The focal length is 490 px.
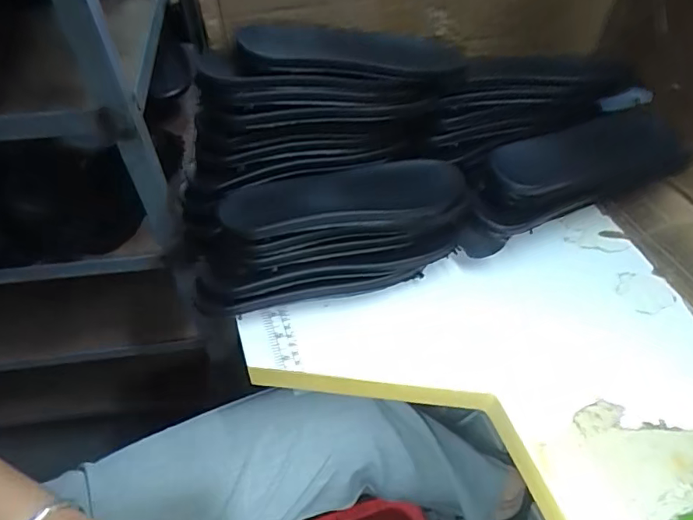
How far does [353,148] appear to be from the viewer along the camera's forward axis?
1.798 feet

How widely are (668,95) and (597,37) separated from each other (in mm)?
128

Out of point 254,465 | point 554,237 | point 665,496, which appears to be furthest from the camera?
point 554,237

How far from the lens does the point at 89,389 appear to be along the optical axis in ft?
3.724

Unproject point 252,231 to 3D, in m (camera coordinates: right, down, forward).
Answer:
(-0.086, -0.026, 0.451)

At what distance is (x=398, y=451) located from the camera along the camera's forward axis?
1.920 ft

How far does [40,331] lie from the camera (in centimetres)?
88.3

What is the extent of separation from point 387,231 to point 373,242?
0.018 metres

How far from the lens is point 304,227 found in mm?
455

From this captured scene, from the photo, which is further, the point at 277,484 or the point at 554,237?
the point at 554,237

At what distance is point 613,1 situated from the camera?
0.602 m

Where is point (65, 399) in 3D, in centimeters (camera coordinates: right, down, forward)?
(-63.0, 31.4, 110.2)

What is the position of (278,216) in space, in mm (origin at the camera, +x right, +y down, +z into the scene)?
(-63, -40, 452)

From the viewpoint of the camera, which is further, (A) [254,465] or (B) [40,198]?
(B) [40,198]

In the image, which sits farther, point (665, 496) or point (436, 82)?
point (436, 82)

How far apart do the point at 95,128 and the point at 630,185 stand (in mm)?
616

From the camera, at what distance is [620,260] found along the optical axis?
1.769ft

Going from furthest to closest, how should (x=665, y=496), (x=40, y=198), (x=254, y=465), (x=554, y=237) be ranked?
(x=40, y=198)
(x=554, y=237)
(x=254, y=465)
(x=665, y=496)

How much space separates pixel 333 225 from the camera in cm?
46.2

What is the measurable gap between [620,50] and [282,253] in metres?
0.472

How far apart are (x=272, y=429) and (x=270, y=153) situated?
0.290m

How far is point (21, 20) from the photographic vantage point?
490 mm

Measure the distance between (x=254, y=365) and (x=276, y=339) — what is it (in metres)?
0.034
